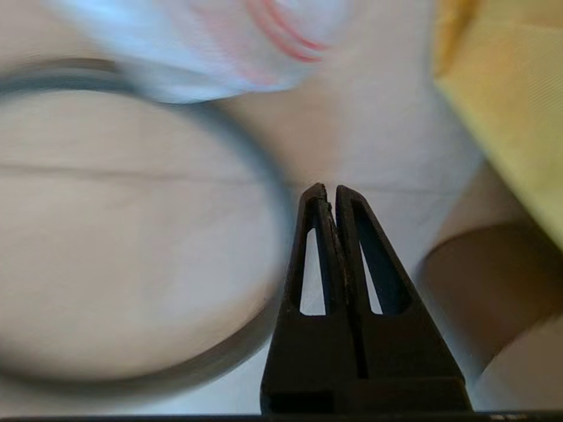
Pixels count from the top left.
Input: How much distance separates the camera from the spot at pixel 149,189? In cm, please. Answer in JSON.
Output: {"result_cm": 25.1}
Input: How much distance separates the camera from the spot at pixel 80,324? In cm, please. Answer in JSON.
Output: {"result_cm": 29.3}
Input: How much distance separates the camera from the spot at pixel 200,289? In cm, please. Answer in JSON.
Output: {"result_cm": 30.1}
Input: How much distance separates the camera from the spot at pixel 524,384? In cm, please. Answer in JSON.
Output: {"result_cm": 19.1}
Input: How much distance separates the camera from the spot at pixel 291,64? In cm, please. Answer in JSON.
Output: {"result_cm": 20.3}
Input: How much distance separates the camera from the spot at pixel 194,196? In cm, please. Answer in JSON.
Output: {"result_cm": 25.9}
